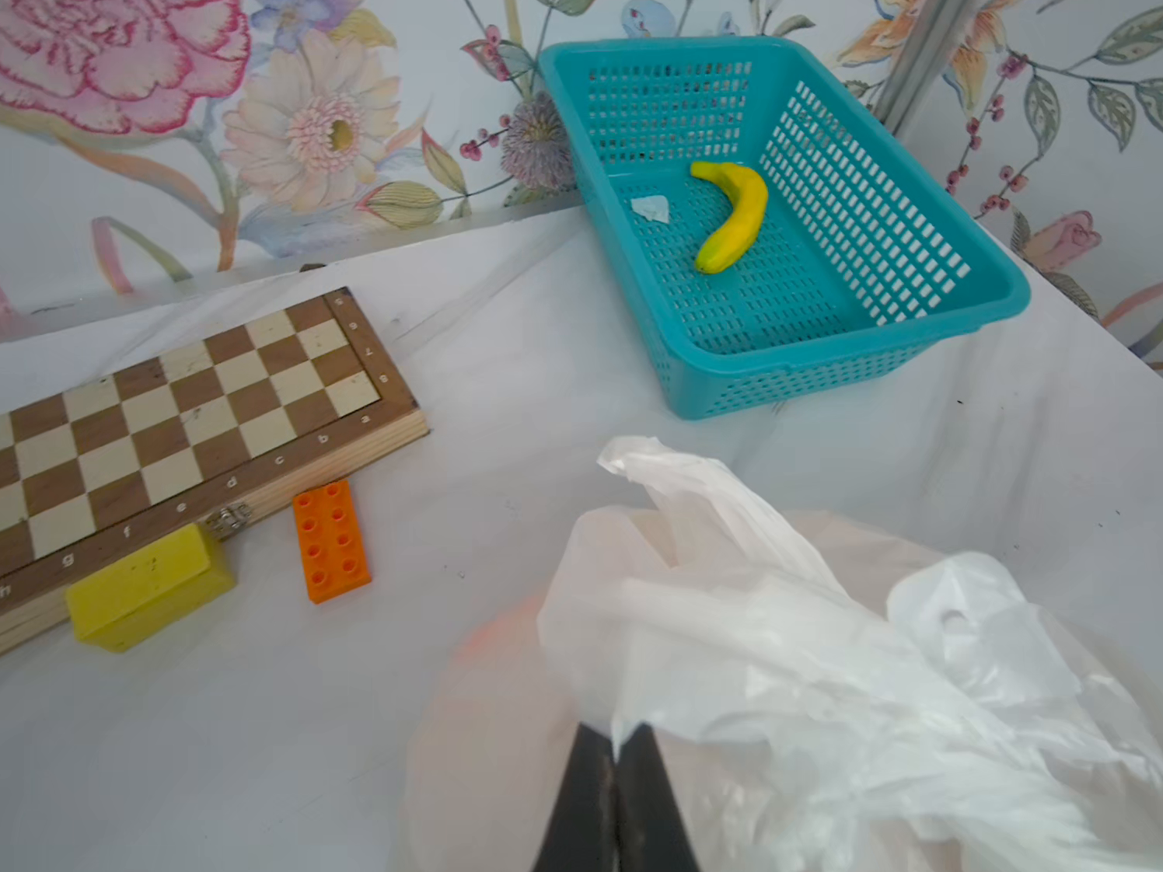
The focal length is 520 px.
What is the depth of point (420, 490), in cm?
34.1
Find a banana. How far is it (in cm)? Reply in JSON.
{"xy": [741, 220], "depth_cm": 46.7}
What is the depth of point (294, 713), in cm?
26.9
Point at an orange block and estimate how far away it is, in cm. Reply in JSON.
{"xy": [332, 552], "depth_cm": 30.5}
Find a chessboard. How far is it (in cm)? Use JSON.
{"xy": [157, 435], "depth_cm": 30.8}
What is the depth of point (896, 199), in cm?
42.1
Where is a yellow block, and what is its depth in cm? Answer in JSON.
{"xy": [145, 583], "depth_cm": 26.7}
